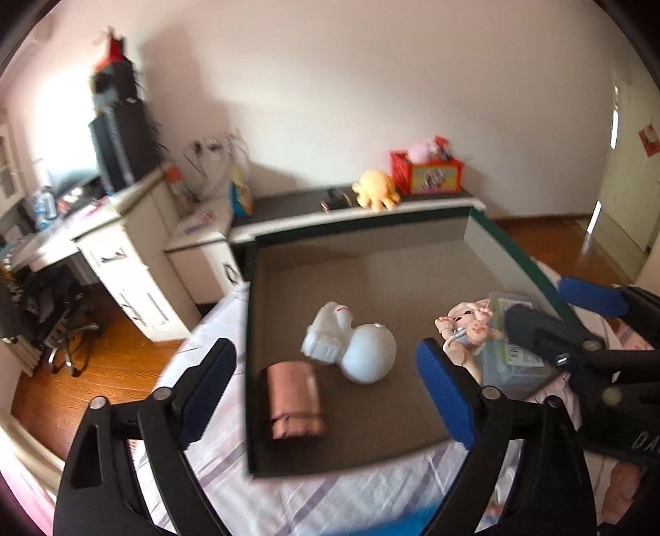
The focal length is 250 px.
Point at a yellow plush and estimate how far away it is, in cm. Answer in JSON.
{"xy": [376, 191], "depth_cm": 100.8}
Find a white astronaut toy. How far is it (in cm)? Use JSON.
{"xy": [349, 349], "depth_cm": 16.8}
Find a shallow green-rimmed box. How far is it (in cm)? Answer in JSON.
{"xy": [516, 256], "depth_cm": 21.7}
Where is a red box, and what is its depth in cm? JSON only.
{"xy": [427, 172], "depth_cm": 105.6}
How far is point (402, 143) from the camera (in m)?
1.154
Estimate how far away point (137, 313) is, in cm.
93.1
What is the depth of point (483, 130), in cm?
111.1
